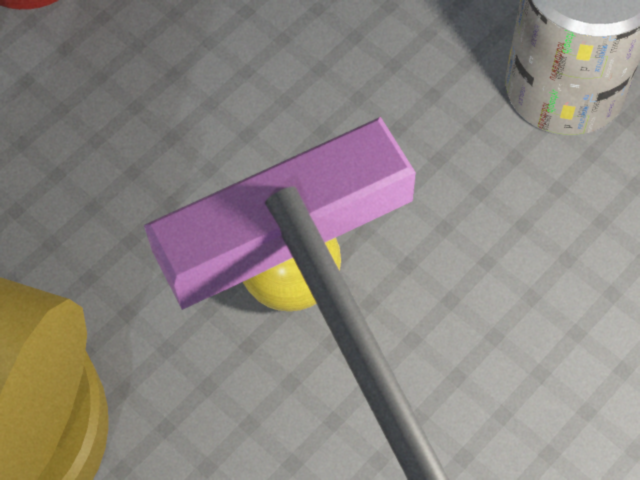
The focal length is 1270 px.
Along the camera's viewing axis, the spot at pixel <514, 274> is 0.724 meters out.
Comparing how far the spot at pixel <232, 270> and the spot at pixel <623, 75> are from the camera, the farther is the spot at pixel <623, 75>.
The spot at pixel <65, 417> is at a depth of 0.635 meters.
